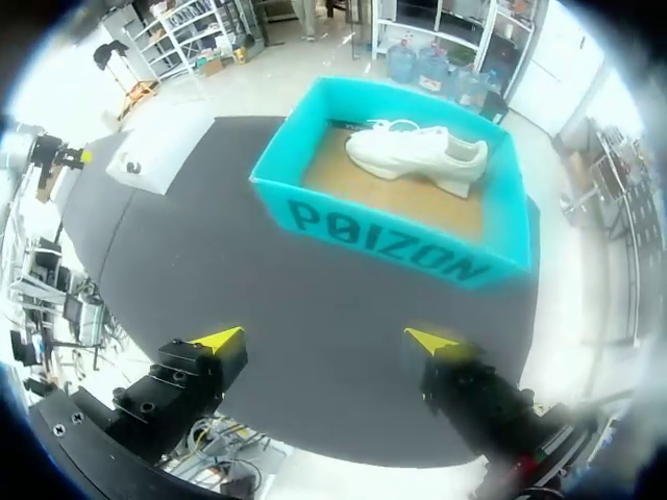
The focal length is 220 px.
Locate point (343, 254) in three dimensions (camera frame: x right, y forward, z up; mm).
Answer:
(29, 392, -3)

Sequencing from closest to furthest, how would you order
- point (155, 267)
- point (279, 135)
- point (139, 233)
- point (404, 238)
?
point (404, 238) → point (279, 135) → point (155, 267) → point (139, 233)

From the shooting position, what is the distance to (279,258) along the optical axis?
400 millimetres

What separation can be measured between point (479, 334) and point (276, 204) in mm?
432

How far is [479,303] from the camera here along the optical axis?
0.340 metres

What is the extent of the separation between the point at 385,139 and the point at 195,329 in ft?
1.744

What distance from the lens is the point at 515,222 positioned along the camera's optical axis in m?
0.246

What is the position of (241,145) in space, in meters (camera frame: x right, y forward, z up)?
(-0.225, 0.499, 0.283)

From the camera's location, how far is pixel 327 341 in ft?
1.155

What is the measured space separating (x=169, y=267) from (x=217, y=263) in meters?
0.146

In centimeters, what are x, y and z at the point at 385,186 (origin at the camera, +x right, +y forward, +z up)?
(11.6, 41.5, 13.2)

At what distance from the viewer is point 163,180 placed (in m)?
0.462

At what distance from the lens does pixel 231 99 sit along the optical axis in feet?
1.636

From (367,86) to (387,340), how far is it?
469mm

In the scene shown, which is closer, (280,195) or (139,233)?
(280,195)

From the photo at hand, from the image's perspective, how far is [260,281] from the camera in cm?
39.1

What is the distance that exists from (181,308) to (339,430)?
0.400 metres

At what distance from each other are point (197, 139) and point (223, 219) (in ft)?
1.098

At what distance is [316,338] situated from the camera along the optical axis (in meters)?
0.355

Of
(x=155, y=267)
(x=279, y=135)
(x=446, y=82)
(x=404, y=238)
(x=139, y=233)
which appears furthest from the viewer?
(x=139, y=233)

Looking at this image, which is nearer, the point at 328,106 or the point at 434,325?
the point at 434,325

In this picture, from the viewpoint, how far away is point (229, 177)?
46.9 cm

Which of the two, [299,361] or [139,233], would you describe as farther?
[139,233]
